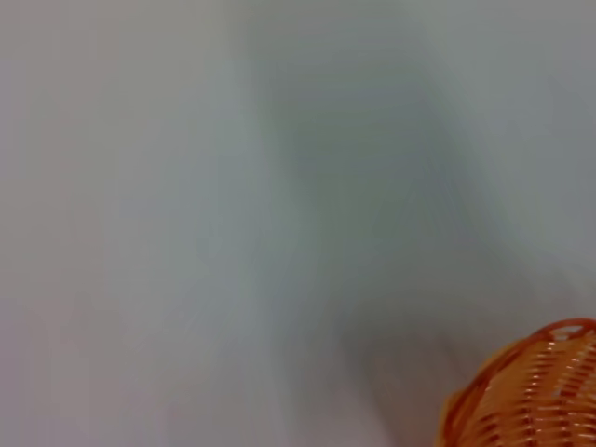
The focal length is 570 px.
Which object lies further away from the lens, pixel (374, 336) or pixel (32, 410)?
pixel (374, 336)
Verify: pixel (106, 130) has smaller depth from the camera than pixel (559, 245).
yes
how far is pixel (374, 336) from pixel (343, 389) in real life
0.029 m
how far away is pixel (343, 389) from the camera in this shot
0.246 m
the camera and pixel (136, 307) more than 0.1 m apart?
yes
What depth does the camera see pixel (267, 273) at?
0.253 m
